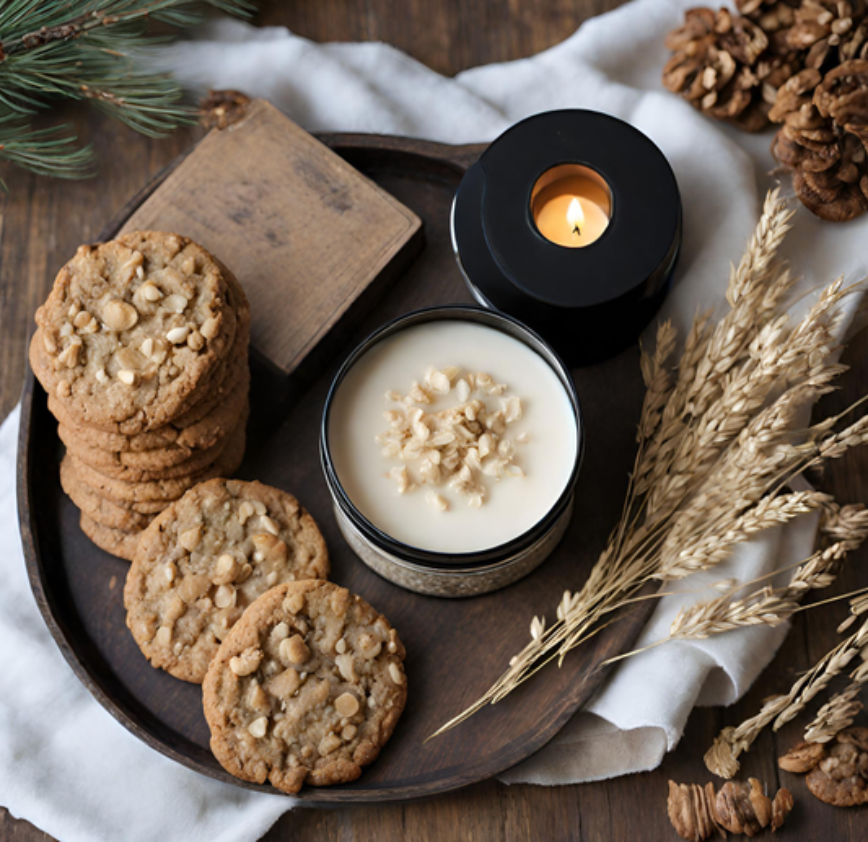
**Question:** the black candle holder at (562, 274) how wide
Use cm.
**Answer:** 8.2 centimetres

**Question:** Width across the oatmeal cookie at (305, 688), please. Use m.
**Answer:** 0.075 metres

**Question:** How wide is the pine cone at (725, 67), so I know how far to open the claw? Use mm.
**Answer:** 47 millimetres

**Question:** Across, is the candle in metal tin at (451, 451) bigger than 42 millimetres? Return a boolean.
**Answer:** true

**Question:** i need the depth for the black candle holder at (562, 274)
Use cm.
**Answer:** 49.1 centimetres

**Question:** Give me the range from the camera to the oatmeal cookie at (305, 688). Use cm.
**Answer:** 49.1 centimetres

